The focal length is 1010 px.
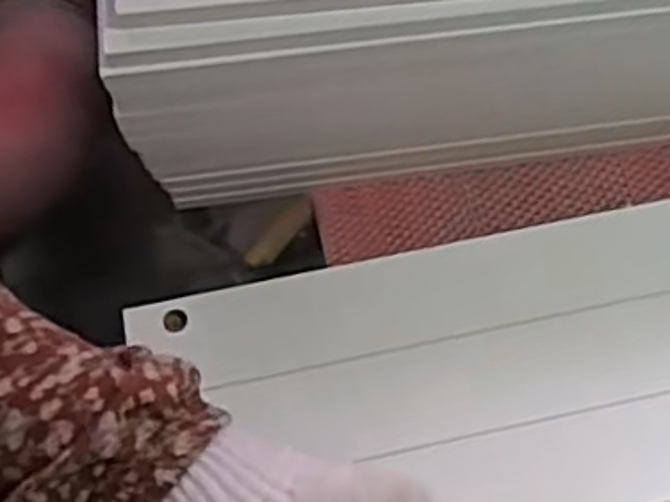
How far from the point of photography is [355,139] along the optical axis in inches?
23.64

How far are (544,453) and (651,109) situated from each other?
0.712ft

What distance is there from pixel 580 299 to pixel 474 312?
63 mm

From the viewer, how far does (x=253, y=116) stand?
56.7cm

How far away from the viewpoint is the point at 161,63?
0.51 meters

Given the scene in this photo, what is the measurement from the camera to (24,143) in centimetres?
117.2

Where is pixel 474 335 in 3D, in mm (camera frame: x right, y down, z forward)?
(83, 50, 590)

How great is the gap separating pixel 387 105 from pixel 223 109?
3.62 inches

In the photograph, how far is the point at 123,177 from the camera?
1.33 metres

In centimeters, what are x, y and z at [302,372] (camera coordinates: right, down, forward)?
(-1.8, 7.0, 58.5)

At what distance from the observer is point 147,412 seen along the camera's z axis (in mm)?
333

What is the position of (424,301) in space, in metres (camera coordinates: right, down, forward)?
(0.054, 0.030, 0.599)

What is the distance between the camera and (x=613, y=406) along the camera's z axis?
569mm

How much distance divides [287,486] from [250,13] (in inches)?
10.18

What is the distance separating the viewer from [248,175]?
0.62m

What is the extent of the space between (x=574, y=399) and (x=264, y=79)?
0.821 feet

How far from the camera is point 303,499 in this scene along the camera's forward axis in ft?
1.11

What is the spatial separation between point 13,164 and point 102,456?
36.58 inches
